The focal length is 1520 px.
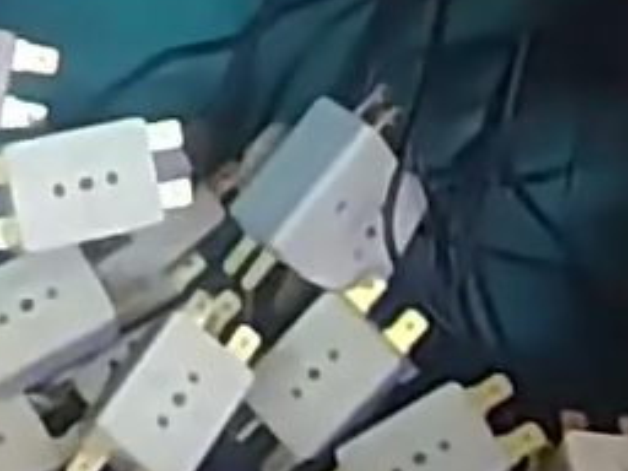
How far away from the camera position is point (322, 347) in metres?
0.410

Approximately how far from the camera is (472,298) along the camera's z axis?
42.4 cm

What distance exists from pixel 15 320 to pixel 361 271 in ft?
0.310

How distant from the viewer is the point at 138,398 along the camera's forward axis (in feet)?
1.236

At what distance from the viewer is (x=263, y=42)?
1.395 ft

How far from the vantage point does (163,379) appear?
38.2 cm

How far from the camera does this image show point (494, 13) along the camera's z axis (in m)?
0.414

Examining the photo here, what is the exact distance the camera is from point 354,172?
0.374 m

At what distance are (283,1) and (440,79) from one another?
0.157 feet

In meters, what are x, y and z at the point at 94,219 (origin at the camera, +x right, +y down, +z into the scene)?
(-0.053, -0.004, 0.367)

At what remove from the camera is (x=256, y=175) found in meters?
0.384

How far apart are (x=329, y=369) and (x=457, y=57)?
0.296 ft

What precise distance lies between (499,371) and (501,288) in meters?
0.022

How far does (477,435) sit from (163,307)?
8.7 cm

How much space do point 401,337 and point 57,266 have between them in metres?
0.094

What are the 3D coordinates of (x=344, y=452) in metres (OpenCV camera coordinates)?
(0.007, 0.057, 0.415)

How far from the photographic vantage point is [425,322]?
410 mm

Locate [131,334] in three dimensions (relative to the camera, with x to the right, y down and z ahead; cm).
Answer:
(-4.8, 2.6, 40.0)
